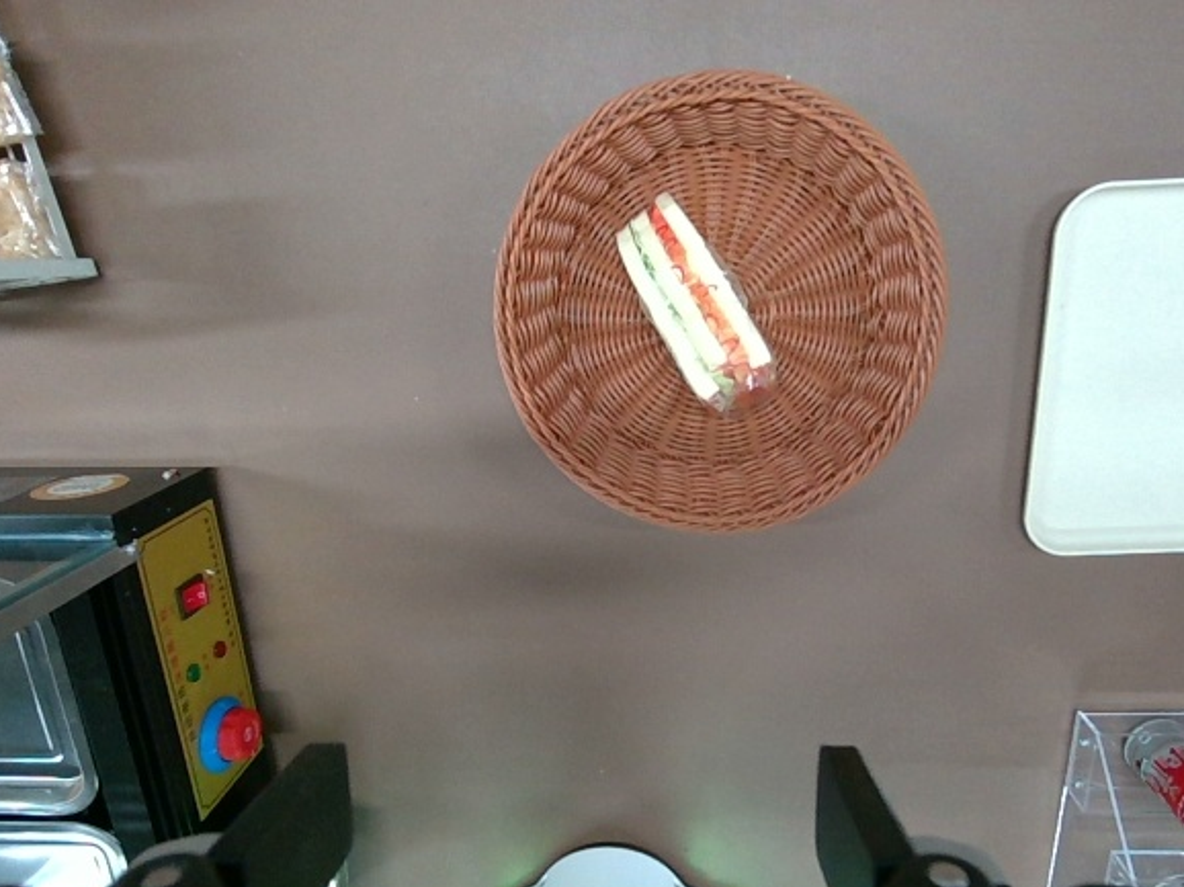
the basket width estimate: 28.6 centimeters
